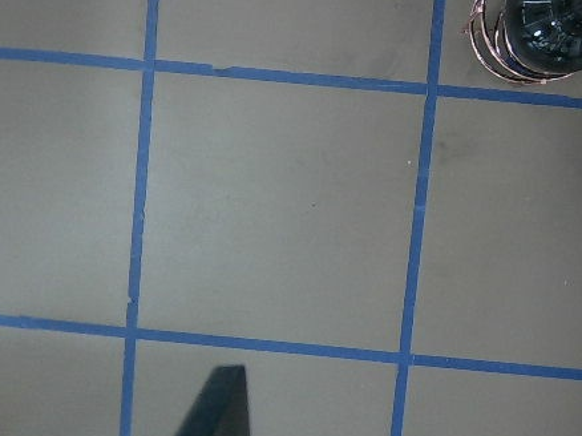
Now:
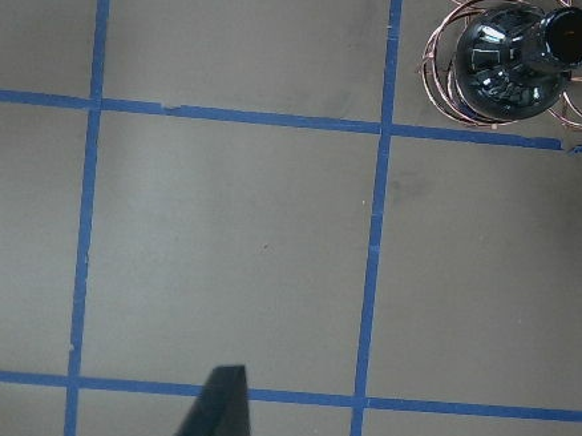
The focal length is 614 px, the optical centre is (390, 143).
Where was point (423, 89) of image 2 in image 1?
[470, 48]
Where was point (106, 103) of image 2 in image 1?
[160, 64]
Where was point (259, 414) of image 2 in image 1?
[308, 369]
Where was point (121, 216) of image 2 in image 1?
[175, 174]
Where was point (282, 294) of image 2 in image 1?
[329, 252]
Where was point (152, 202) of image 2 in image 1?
[203, 161]
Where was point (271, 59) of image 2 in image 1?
[318, 19]
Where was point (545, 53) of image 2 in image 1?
out of view
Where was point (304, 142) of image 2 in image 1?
[351, 103]
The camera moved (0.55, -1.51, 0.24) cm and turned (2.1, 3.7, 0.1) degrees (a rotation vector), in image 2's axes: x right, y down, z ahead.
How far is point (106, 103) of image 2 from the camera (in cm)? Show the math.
In image 1: (160, 64)
Lens distortion: small
With the camera's turn undone = (160, 64) rotated by (-2.1, -3.7, -0.1) degrees = (115, 85)
Shift in y = 85 − 103 = -18 px
Pixels from centre = 85 − 143 = -58 px
Depth = (focal length × move down − pixels from centre × move ahead) ÷ shift = (614 × (-1.51) − (-58) × 0.24) ÷ (-18) = (-927.14 − (-13.92)) ÷ (-18) = -913.22 ÷ (-18) = 50.7 cm
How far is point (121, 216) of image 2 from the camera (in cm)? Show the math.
In image 1: (175, 174)
Lens distortion: small
With the camera's turn undone = (175, 174) rotated by (-2.1, -3.7, -0.1) degrees = (129, 198)
Shift in y = 198 − 216 = -18 px
Pixels from centre = 198 − 143 = 55 px
Depth = (focal length × move down − pixels from centre × move ahead) ÷ shift = (614 × (-1.51) − 55 × 0.24) ÷ (-18) = (-927.14 − 13.2) ÷ (-18) = -940.34 ÷ (-18) = 52.2 cm
